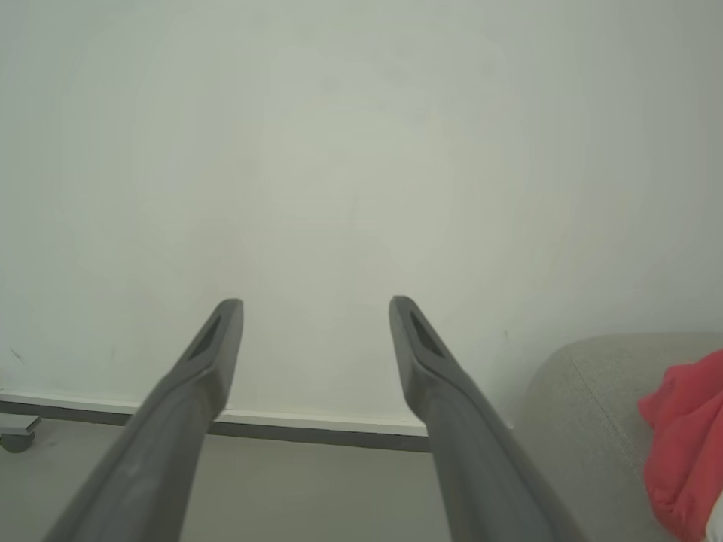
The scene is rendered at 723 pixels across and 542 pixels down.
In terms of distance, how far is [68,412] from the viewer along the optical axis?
0.716 metres

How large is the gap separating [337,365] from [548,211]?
40.4 centimetres

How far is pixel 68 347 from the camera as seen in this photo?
666 millimetres

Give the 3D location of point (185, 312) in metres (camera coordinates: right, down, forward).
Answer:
(-0.311, 0.074, 0.623)

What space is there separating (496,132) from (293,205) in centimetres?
29.0

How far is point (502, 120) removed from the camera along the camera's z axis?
47.9 cm

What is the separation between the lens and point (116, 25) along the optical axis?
461mm

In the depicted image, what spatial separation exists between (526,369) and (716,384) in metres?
0.345

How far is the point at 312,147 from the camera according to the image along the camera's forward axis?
0.507 meters

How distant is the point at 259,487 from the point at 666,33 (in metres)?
0.878

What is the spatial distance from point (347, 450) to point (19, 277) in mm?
706

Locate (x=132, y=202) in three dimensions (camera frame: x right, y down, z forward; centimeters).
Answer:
(-36.7, -11.1, 55.4)

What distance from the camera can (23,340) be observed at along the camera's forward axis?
2.191 feet

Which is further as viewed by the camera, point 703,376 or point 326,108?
point 326,108

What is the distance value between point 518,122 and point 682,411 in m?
0.353

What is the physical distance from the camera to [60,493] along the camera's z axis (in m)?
0.594

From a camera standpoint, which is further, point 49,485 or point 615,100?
point 49,485

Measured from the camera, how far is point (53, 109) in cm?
50.8

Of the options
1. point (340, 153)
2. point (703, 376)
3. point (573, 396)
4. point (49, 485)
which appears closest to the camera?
point (703, 376)

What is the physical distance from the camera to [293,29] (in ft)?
1.492

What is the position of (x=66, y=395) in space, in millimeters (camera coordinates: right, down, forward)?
(-623, 265, 712)

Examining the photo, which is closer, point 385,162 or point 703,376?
point 703,376

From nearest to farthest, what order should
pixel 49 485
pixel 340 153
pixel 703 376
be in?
1. pixel 703 376
2. pixel 340 153
3. pixel 49 485
